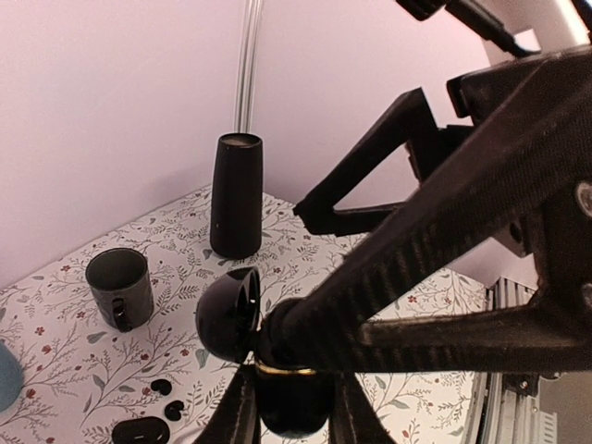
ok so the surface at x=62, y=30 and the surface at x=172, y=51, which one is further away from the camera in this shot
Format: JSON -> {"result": "surface at x=172, y=51"}
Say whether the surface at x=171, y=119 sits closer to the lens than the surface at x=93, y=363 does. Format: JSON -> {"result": false}
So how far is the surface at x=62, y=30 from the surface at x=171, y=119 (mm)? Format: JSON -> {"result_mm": 308}
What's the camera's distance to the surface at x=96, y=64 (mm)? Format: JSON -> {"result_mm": 420}
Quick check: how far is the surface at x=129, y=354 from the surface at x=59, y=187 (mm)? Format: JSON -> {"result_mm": 315}
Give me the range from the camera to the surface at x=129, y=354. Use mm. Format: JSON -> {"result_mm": 357}
